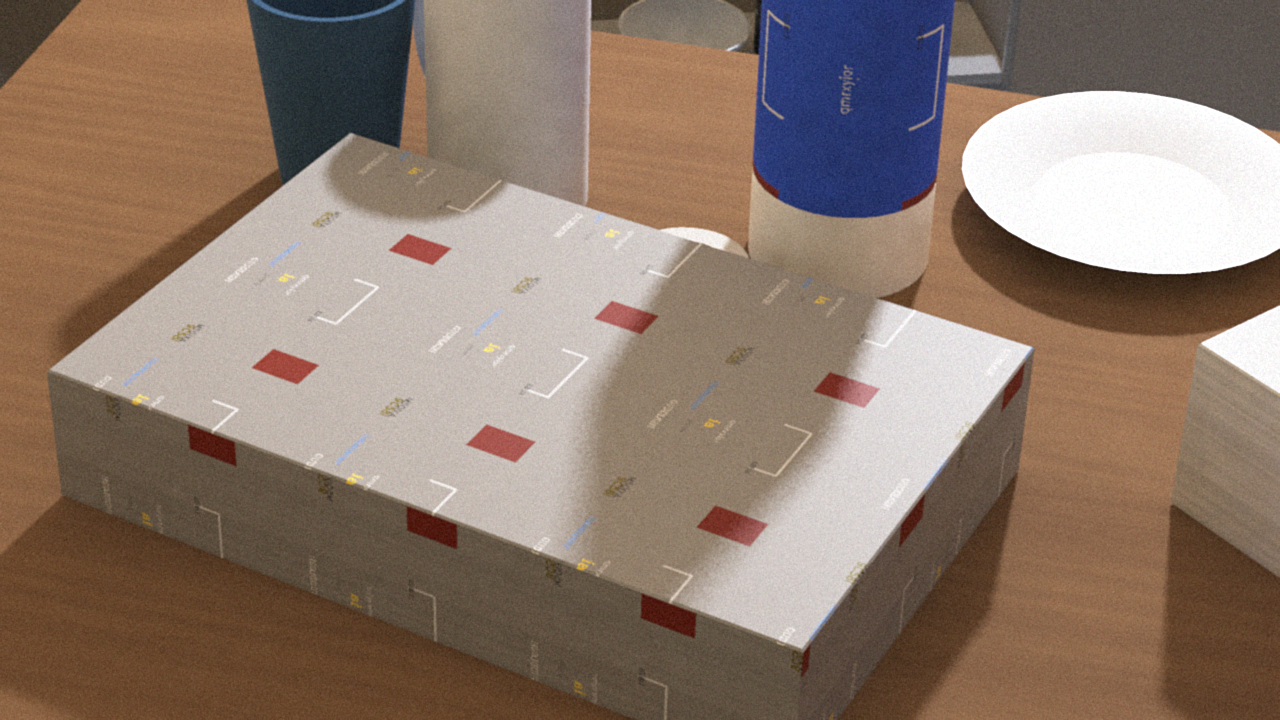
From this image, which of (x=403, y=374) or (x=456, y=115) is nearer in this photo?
(x=403, y=374)

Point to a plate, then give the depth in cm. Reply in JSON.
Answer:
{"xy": [1129, 181], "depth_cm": 120.6}

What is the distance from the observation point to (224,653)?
3.095 feet

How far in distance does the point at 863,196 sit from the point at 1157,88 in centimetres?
201.8

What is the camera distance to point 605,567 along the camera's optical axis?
897 mm

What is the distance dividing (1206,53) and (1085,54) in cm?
13.9

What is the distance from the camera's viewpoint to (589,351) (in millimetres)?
997

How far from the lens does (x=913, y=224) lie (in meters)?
1.123

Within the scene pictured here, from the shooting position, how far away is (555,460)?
3.095 feet

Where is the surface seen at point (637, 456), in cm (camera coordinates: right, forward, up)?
(-0.1, 94.6, -3.3)

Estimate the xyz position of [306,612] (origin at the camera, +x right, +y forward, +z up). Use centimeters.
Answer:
(-11.6, 96.2, -8.8)

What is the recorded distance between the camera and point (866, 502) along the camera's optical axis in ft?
3.047

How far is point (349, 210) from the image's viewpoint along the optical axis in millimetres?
1071

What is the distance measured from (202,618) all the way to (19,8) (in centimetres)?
229.5

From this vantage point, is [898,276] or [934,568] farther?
[898,276]

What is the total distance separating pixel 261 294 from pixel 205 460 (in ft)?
0.280

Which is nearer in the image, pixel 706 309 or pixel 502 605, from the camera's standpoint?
pixel 502 605

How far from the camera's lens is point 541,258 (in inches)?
41.20
